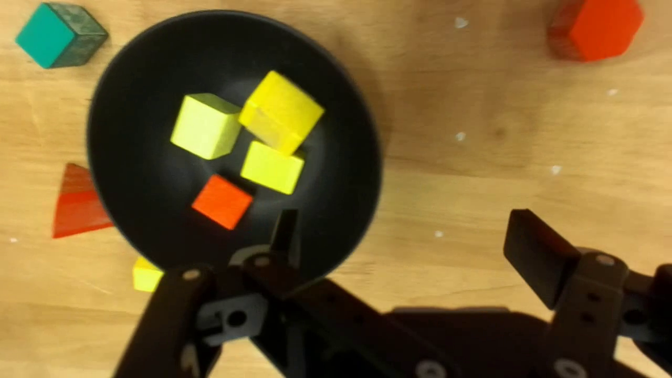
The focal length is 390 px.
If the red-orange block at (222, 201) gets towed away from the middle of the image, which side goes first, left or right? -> left
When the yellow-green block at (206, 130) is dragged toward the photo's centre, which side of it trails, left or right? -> left
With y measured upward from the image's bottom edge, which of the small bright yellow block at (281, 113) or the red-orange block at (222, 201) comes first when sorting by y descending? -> the small bright yellow block
